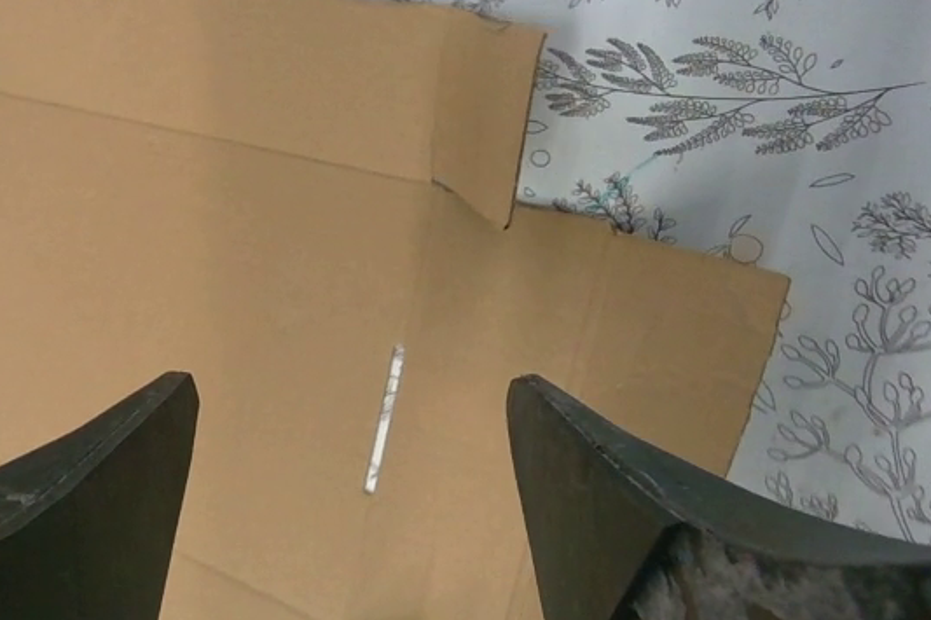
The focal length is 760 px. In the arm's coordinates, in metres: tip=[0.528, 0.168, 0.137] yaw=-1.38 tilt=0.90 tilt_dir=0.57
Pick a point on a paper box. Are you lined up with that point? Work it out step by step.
Paper box: at (103, 179)
Where the gripper would land if lowered straight down: (511, 325)
Gap right in the image ~ -0.183 m
Gap up in the image ~ 0.060 m
Image right, in the arm's axes = (cos(yaw), sin(yaw)) = (cos(-1.38), sin(-1.38)) = (0.190, -0.982)
Image up, in the arm's axes = (-sin(yaw), cos(yaw)) = (0.982, 0.190)
Move = gap right * image right + gap up * image up = -0.183 * (0.190, -0.982) + 0.060 * (0.982, 0.190) = (0.024, 0.191) m
Goal = tip + move = (0.528, 0.168) + (0.024, 0.191) = (0.552, 0.359) m
Length of the move = sqrt(0.024**2 + 0.191**2) = 0.193 m
Lined up (within 0.02 m)? 0.193 >= 0.02, so no
